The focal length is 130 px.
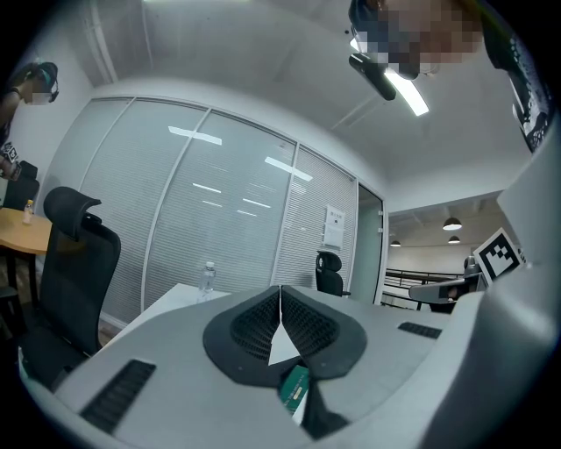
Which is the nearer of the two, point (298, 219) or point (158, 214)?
point (158, 214)

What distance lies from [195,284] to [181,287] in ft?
1.030

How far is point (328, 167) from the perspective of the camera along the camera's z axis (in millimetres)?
1628

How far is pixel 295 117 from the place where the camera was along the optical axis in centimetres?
153.1

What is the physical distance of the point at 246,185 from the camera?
46.01 inches

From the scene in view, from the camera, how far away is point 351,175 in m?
1.789

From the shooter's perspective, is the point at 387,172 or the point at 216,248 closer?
the point at 216,248

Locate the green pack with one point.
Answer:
[295,390]

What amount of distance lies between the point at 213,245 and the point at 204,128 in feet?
3.800

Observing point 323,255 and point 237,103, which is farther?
point 237,103

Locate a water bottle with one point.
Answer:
(208, 274)

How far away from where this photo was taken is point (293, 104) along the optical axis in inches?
61.05

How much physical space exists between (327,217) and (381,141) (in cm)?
238.9

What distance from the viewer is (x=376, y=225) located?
7.011ft

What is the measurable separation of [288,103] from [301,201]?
1527 millimetres

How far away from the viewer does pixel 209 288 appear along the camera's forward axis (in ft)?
1.600

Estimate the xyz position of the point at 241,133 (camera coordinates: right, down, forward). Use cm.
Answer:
(-39.2, -94.6, 120.4)

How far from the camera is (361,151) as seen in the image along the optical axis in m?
2.038

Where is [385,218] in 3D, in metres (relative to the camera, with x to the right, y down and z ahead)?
(2.003, -0.093, 2.098)
